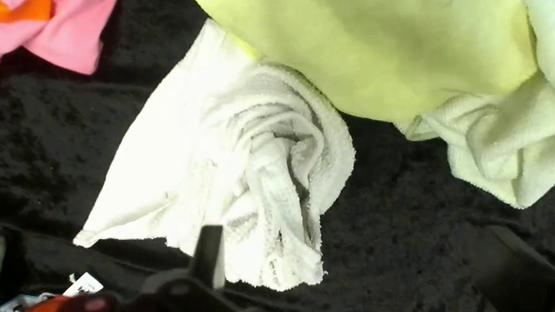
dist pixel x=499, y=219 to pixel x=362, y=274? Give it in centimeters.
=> Straight line: 12 cm.
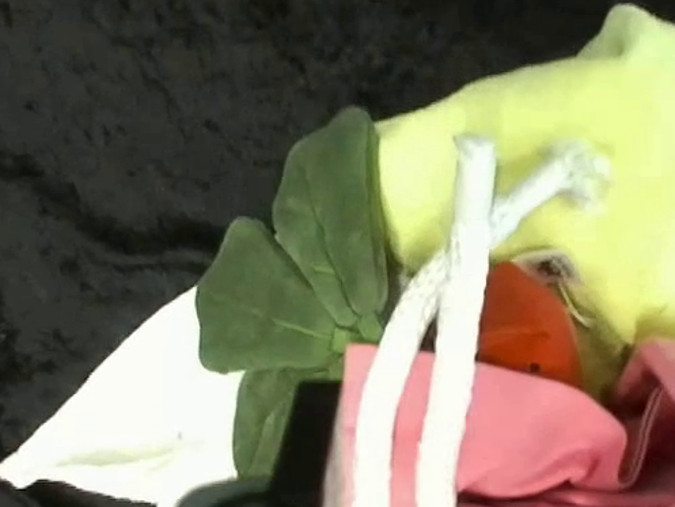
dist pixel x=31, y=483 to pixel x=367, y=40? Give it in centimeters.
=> Straight line: 25 cm.
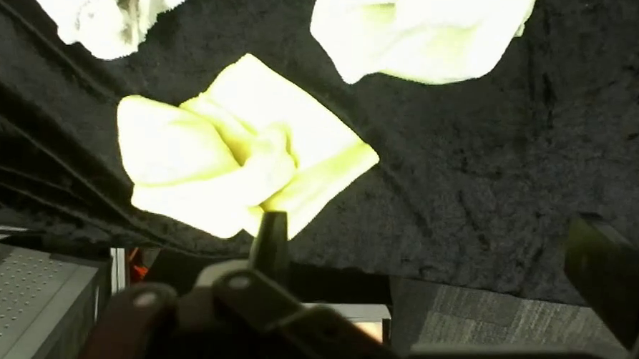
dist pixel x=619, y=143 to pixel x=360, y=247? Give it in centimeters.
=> Straight line: 23 cm.
